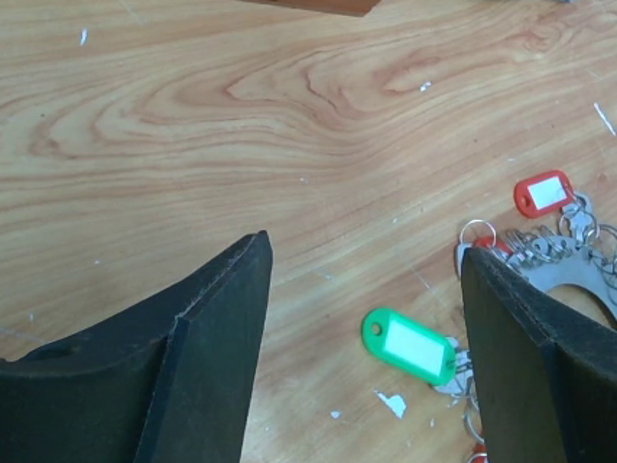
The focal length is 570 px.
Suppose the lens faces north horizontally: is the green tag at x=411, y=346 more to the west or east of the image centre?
East.
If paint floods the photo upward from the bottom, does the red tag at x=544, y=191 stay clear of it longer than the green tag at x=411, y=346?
Yes.
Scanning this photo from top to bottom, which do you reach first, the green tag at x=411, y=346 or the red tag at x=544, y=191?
The red tag.
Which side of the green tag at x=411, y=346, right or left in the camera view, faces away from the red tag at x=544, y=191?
Left.
